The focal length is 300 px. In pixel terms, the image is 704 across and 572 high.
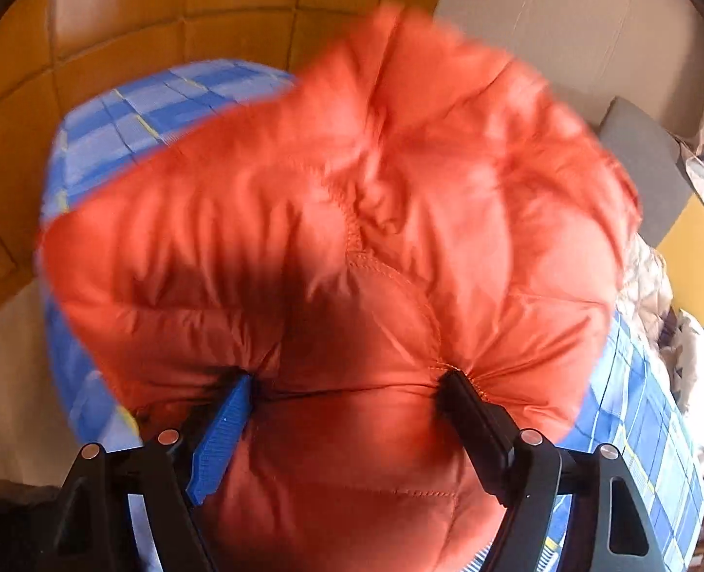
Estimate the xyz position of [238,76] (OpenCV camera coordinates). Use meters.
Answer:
(-0.259, -0.487, 0.534)

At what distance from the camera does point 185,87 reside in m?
0.476

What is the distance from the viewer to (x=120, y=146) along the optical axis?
32.6 centimetres

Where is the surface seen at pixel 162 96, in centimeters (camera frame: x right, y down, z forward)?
(-39.5, -40.6, 44.5)

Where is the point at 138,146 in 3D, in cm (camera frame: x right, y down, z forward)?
(-31.5, -21.2, 32.7)

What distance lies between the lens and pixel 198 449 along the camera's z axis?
0.064m

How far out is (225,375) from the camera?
0.342ft

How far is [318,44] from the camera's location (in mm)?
839

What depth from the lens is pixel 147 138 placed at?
0.342 m

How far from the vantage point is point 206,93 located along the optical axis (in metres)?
0.457

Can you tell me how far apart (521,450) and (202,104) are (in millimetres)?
605

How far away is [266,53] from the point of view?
2.476ft

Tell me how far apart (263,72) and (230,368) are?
0.730 metres

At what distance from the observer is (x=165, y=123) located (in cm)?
37.1
